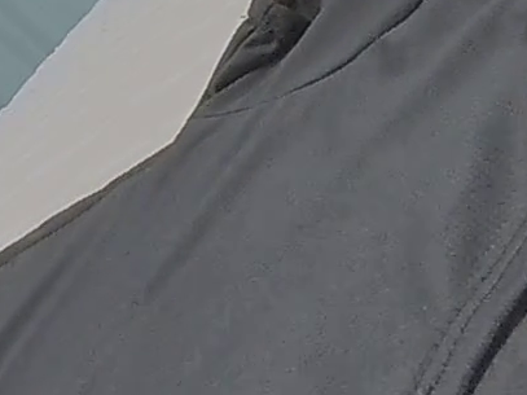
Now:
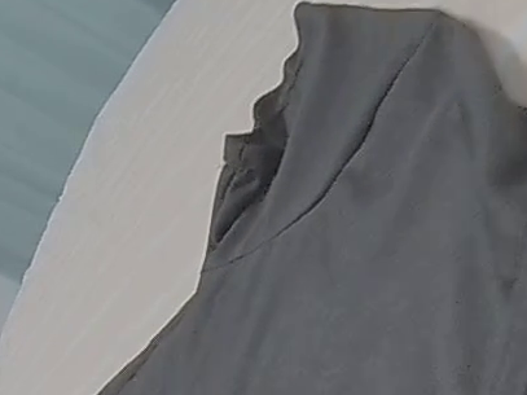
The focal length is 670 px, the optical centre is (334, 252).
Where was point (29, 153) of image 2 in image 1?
[39, 0]
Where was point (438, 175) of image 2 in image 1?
[481, 58]
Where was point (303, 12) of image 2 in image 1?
out of view
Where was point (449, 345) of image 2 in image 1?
[452, 218]
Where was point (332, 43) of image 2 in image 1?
out of view
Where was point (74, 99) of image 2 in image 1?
out of view
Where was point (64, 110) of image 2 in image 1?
out of view
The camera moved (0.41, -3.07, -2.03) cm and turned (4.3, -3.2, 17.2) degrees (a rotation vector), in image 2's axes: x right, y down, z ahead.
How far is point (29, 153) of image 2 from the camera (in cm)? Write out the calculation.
Same point in image 1: (39, 0)
Lens distortion: too large to triangulate
Estimated depth ≈ 209.8 cm
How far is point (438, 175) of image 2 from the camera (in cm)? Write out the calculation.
Same point in image 1: (481, 58)
Lens distortion: too large to triangulate
Estimated depth ≈ 21.6 cm
